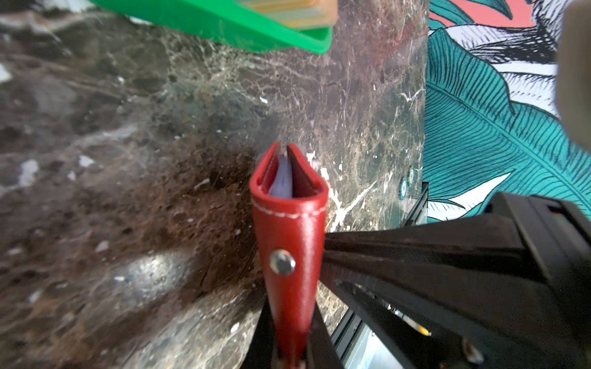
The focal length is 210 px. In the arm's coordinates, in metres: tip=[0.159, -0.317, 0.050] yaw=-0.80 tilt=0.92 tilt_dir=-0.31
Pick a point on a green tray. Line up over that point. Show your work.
Green tray: at (177, 14)
Spot straight below the gripper: (239, 270)
Error right in the image ~ -0.038 m
Error up in the image ~ 0.102 m
Image right, in the arm's axes = (cos(yaw), sin(yaw)) = (cos(-0.80), sin(-0.80)) = (0.697, -0.717)
Image up, in the arm's axes = (-sin(yaw), cos(yaw)) = (0.717, 0.697)
Move = error right * image right + error up * image up = -0.038 * (0.697, -0.717) + 0.102 * (0.717, 0.697) = (0.047, 0.098) m
Target = tip + move = (0.159, -0.317) + (0.047, 0.098) = (0.206, -0.219) m
Length of the move = sqrt(0.047**2 + 0.098**2) = 0.109 m
Lined up to begin with (within 0.02 m)? 0.109 >= 0.02, so no
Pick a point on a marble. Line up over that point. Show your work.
Marble: at (144, 114)
Spot straight below the gripper: (239, 270)
Error right in the image ~ -0.041 m
Error up in the image ~ 0.075 m
Image right, in the arm's axes = (cos(yaw), sin(yaw)) = (cos(-0.80), sin(-0.80)) = (0.697, -0.717)
Image up, in the arm's axes = (-sin(yaw), cos(yaw)) = (0.717, 0.697)
Move = error right * image right + error up * image up = -0.041 * (0.697, -0.717) + 0.075 * (0.717, 0.697) = (0.025, 0.082) m
Target = tip + move = (0.159, -0.317) + (0.025, 0.082) = (0.184, -0.235) m
Length of the move = sqrt(0.025**2 + 0.082**2) = 0.086 m
Lined up to begin with (within 0.02 m)? 0.086 >= 0.02, so no
